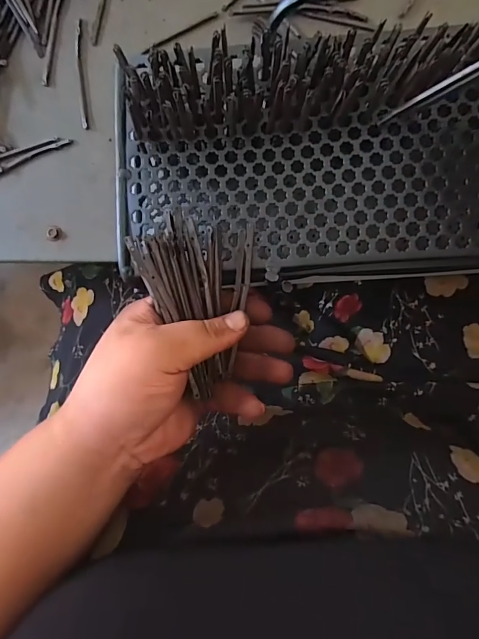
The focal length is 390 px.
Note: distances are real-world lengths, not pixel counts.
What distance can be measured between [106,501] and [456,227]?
11.86 inches

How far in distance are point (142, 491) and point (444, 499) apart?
0.198 m

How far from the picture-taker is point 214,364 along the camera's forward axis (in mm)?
245

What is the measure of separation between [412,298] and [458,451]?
0.131m

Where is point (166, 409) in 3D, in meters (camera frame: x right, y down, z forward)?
(-0.040, 0.049, 0.213)

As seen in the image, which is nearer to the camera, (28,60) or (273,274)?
(273,274)

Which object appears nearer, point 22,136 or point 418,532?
point 418,532

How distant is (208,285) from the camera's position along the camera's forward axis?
0.781ft

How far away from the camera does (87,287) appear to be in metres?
0.399

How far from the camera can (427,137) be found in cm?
29.0

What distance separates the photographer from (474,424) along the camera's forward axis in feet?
1.050

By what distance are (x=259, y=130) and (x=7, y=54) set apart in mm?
263

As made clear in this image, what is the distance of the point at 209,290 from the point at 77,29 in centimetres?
28.3

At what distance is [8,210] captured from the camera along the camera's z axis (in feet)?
1.121

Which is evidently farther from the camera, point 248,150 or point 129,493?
point 129,493

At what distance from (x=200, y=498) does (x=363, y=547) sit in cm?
10.3

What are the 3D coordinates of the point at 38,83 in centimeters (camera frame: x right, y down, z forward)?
(-17.8, -20.9, 33.6)

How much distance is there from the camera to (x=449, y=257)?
29.1 centimetres

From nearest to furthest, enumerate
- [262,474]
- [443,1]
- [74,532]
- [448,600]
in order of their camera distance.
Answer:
[448,600] → [74,532] → [262,474] → [443,1]

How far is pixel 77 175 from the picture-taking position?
1.115ft

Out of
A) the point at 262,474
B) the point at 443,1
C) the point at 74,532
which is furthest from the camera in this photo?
the point at 443,1

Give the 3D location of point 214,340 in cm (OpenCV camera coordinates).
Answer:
(-1.4, 1.2, 22.1)

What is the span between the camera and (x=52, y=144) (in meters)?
0.338
